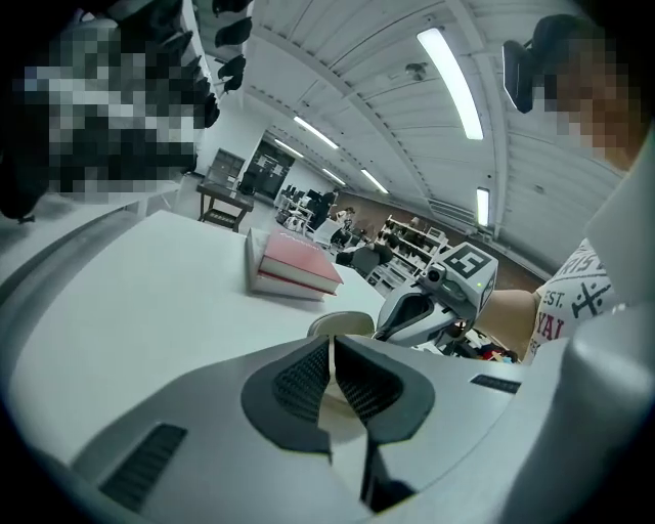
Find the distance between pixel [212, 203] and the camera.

Approximately 5.5 feet

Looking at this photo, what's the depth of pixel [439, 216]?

Approximately 12.0 feet

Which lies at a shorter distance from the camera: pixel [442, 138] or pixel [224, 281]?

Pixel [224, 281]

